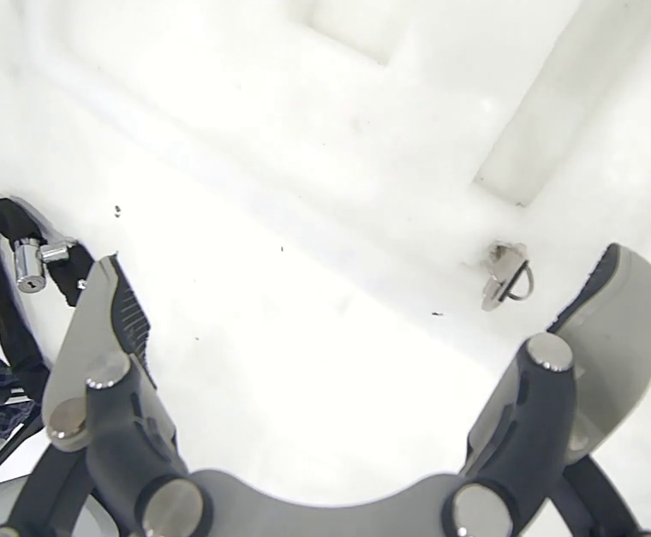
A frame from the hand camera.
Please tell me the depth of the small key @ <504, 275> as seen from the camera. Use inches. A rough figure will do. 6 in.
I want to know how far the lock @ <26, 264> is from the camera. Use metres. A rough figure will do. 0.30 m.
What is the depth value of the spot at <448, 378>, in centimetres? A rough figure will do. 22 cm.
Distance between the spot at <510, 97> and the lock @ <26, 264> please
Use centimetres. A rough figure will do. 33 cm.
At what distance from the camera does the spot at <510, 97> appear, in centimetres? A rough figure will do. 13 cm.
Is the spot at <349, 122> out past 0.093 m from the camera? Yes.
